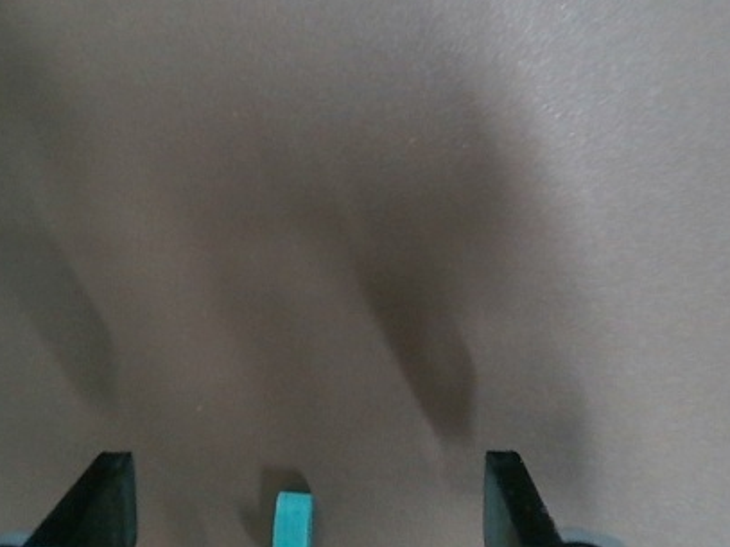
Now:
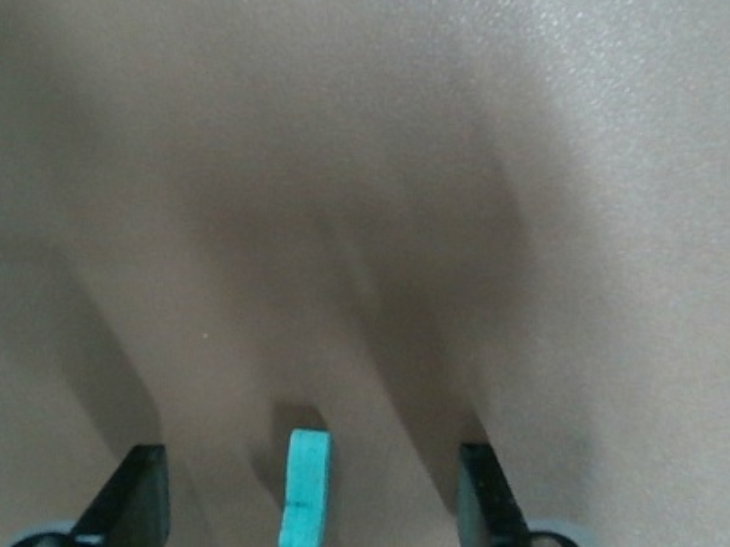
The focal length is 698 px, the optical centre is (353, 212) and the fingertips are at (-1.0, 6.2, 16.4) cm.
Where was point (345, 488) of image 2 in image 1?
[327, 543]
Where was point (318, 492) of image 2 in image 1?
out of view
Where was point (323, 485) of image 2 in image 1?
[306, 544]
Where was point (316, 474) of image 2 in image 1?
[300, 534]
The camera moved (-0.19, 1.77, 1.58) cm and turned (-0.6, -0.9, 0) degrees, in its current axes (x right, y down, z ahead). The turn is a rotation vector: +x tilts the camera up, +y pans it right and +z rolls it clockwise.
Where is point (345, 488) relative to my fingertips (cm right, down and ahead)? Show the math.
Same point in image 1: (327, 543)
Lens distortion: small
Corrected for the turn = (327, 543) rotated by (0.6, 0.9, 0) degrees = (338, 534)
Parallax in y = 534 - 488 = 46 px
Pixels from centre = 534 - 212 = 322 px
Depth = (focal length * move down - pixels from centre * move ahead) / parallax = (698 * 1.77 - 322 * 1.58) / 46 = (1235.46 - 508.76) / 46 = 726.7 / 46 = 15.8 cm
Right of the camera = (x - centre x) * depth / focal length = (345 - 353) * 15.8 / 698 = -0.2 cm
Down from the camera = (y - centre y) * depth / focal length = (488 - 212) * 15.8 / 698 = 6.2 cm
From the fingertips = (right, down, depth) - fingertips = (-0.2, 6.2, 15.8) - (-1.0, 6.2, 16.4) = (0.8, 0.0, -0.6) cm
Between the fingers? yes
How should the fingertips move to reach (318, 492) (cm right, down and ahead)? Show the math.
Same point in image 1: out of view, so can't triangulate
Estimated depth: about 14.6 cm
Right of the camera = (x - centre x) * depth / focal length = (318 - 353) * 14.6 / 698 = -0.7 cm
Down from the camera = (y - centre y) * depth / focal length = (492 - 212) * 14.6 / 698 = 5.9 cm
From the fingertips = (right, down, depth) - fingertips = (-0.7, 5.9, 14.6) - (-1.0, 6.2, 16.4) = (0.3, -0.3, -1.8) cm
Between the fingers? yes
